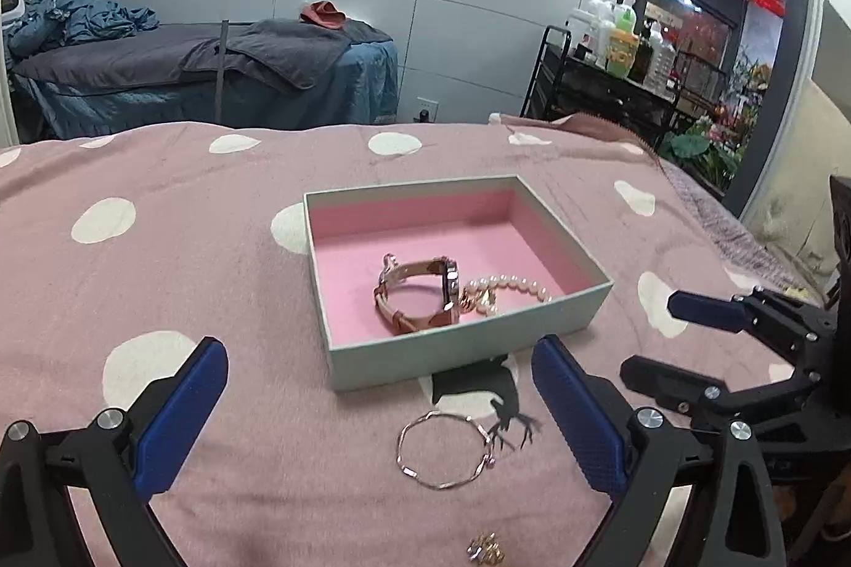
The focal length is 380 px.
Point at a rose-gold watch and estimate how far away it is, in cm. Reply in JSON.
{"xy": [445, 266], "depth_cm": 25.7}
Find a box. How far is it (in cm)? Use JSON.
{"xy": [489, 225], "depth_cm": 35.4}
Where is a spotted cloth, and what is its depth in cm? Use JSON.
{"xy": [55, 274], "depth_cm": 22.7}
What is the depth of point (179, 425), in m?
0.074
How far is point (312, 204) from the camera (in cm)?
30.3
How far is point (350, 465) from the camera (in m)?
0.172
